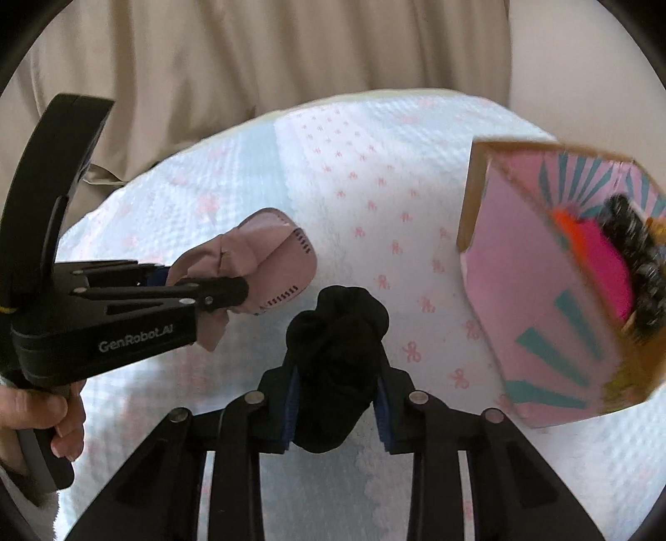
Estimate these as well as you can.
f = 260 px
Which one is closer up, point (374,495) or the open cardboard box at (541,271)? The open cardboard box at (541,271).
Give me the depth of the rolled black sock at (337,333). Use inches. Around 4.2 inches.
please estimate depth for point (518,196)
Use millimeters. Around 93 millimeters.
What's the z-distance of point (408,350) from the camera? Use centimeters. Around 15.5 centimeters.
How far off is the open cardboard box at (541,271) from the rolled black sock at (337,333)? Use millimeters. Around 96 millimeters.
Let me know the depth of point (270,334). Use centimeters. Around 17.7 centimeters.
